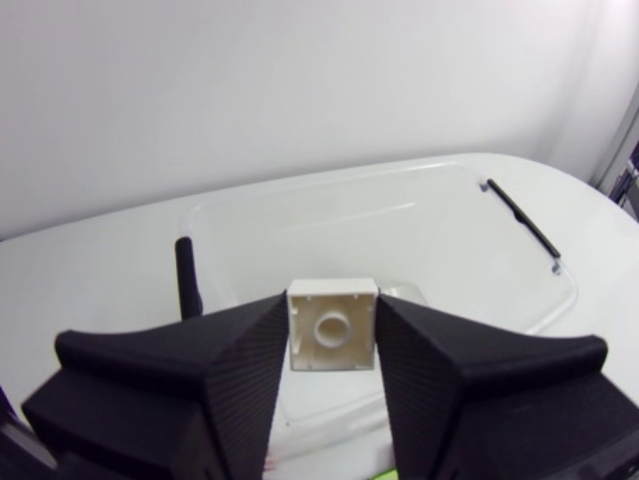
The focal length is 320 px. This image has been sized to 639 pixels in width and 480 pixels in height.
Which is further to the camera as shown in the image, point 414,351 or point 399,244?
point 399,244

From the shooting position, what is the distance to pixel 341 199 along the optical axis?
27.2cm

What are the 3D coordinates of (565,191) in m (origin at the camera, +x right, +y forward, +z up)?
(0.602, 0.600, 0.109)

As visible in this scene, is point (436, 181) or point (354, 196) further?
point (436, 181)

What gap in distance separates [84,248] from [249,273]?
0.328 m

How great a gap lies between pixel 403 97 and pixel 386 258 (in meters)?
0.329

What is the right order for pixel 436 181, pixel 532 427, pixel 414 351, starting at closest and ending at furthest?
pixel 532 427
pixel 414 351
pixel 436 181

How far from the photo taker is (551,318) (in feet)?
0.579

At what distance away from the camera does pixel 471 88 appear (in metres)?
0.546

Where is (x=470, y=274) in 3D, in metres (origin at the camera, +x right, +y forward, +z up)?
(0.163, 0.316, -0.040)

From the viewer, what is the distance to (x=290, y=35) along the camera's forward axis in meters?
0.377

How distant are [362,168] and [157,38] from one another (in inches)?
16.52

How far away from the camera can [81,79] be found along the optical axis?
11.84 inches

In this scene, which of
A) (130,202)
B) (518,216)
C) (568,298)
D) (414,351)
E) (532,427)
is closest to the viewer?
(532,427)

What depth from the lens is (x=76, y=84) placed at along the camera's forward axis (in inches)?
11.88

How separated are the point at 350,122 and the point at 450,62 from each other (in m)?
0.231

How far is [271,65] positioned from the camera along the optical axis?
40.2cm

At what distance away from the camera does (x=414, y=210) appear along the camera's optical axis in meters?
0.314

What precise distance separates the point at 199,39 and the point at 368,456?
529mm

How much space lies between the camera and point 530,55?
0.515 metres

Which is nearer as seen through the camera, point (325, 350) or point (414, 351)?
point (414, 351)

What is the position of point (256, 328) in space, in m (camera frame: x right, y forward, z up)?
(-0.014, 0.070, -0.020)

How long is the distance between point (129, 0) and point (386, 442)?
0.588m
